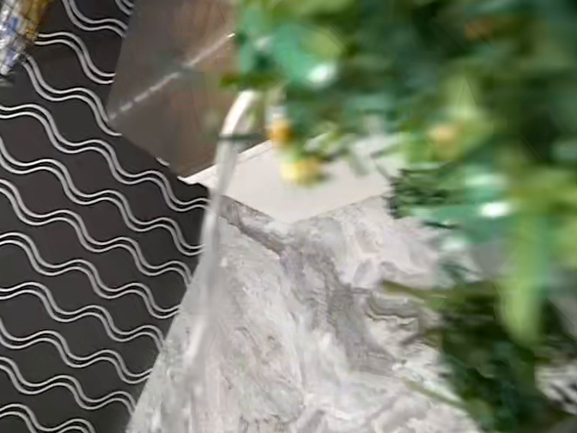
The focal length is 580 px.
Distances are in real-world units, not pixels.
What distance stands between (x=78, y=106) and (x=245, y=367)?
0.319 m

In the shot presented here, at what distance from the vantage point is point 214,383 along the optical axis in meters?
0.577

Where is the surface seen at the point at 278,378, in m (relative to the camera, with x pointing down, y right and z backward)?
(0.130, -0.013, -0.517)

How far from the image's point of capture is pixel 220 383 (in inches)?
22.42

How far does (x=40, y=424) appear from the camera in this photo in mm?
657

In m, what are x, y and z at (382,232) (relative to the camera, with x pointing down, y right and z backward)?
(0.010, 0.074, -0.492)

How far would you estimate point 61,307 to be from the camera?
64.5cm

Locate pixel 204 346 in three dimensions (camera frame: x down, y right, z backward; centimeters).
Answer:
(12.4, -9.1, -60.2)

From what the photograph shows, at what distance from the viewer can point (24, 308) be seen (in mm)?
619

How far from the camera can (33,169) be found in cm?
59.7

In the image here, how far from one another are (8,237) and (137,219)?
0.150 meters

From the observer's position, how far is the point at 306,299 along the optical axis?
1.731 ft

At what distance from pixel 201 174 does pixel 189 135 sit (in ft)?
0.169

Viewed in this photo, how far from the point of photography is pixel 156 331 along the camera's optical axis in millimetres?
729

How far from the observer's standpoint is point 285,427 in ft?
1.612
